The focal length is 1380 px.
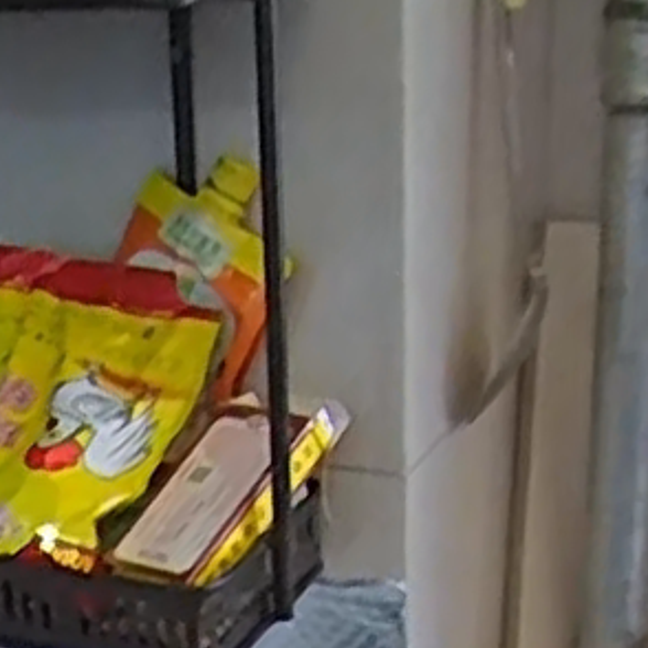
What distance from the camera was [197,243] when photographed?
2.626 feet

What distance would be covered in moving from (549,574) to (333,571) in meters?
0.311

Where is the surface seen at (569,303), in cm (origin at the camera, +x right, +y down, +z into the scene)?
(19.0, -1.5, 109.0)

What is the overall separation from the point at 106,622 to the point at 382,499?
0.202 m

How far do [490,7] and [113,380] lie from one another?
35.0cm

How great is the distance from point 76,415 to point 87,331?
0.224ft

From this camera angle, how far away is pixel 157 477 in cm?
79.7

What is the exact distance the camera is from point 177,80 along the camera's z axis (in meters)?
0.801

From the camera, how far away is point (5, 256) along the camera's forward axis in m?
0.826

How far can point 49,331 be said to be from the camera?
0.814 meters

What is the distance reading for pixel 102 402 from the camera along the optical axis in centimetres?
76.5

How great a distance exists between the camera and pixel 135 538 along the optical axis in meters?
0.734

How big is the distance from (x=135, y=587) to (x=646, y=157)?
0.493 meters

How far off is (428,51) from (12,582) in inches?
15.62

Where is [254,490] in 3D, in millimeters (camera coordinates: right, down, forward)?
(-37, 89, 732)

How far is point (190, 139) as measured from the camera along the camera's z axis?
2.665 ft

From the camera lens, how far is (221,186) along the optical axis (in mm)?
790

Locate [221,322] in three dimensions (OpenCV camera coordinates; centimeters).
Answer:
(-5.9, 0.0, 79.5)
